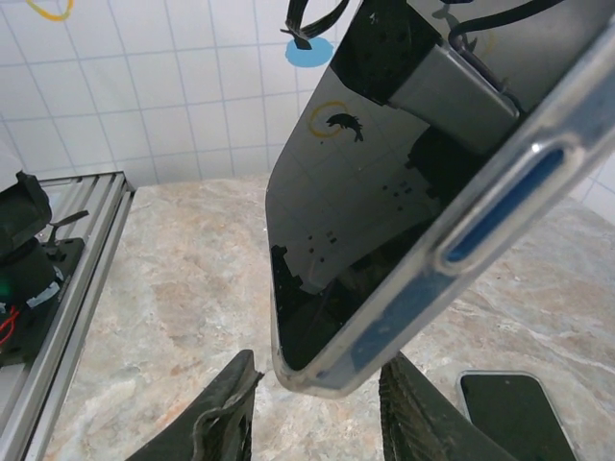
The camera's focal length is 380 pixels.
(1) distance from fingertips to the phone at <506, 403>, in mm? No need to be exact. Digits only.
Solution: 290
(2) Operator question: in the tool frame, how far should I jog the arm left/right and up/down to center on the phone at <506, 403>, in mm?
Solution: 159 right, 192 down
